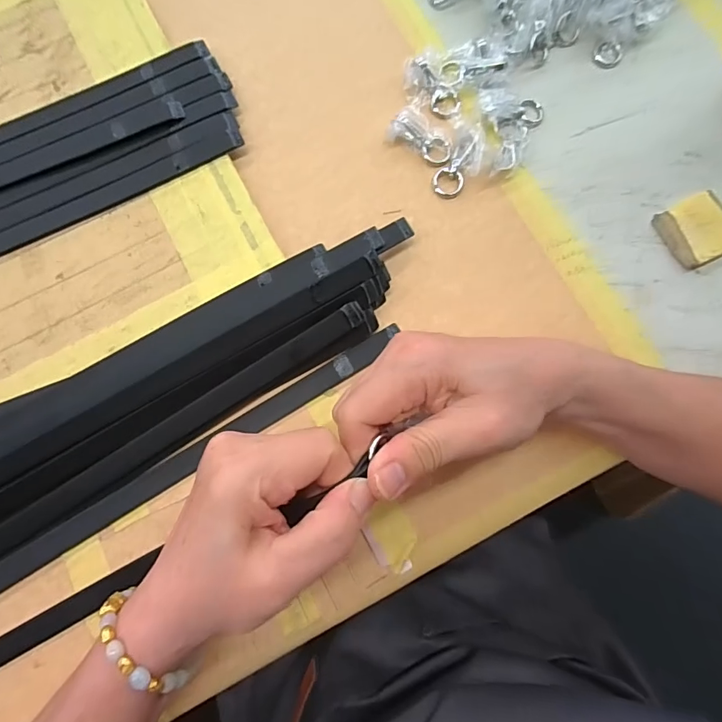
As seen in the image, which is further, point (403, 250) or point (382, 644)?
point (382, 644)

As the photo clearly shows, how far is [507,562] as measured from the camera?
47.6cm

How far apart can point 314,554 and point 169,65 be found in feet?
1.172

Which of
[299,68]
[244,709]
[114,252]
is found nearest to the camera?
[114,252]

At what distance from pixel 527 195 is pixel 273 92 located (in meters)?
0.210

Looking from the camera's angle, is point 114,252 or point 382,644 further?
point 382,644

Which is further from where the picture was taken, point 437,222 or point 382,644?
point 382,644

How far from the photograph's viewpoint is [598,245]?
0.343m

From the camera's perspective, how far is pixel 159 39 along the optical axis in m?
0.337

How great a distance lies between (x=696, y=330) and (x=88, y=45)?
1.622 feet

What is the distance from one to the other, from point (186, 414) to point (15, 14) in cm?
34.3

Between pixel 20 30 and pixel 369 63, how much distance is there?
272mm

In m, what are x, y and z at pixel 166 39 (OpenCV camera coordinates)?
(-0.152, -0.251, 0.339)

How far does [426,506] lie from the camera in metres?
0.301

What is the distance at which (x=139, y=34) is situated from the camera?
0.335 metres

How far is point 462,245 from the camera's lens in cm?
33.7

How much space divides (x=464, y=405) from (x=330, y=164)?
0.721ft

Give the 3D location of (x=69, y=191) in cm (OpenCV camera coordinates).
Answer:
(-21.1, -12.2, 31.4)

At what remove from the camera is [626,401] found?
10.58 inches

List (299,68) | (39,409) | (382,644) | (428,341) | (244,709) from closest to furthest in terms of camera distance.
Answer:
(428,341) < (39,409) < (299,68) < (382,644) < (244,709)

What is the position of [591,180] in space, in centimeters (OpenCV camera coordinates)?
(17.2, -13.6, 35.3)

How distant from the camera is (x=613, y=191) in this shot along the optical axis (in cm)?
35.3

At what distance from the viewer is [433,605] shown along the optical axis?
40.4cm
